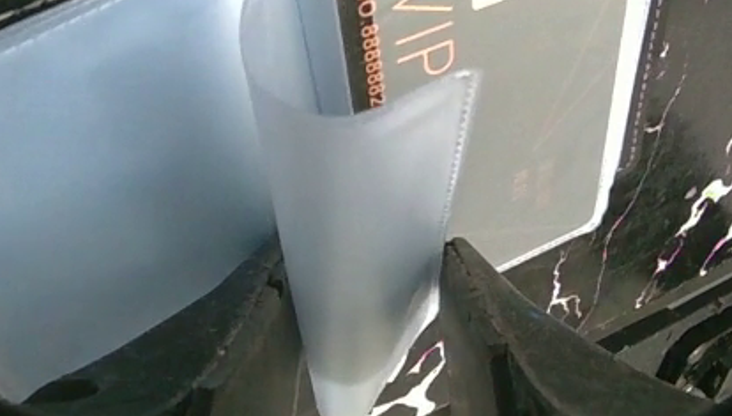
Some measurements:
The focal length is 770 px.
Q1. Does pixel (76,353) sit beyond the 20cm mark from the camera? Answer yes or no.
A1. no

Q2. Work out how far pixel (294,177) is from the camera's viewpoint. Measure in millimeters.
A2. 117mm

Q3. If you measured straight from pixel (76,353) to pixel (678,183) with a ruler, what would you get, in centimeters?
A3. 18.6cm

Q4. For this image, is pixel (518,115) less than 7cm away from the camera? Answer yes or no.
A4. no

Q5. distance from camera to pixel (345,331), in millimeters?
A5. 132mm

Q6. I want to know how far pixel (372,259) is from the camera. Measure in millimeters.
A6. 125mm

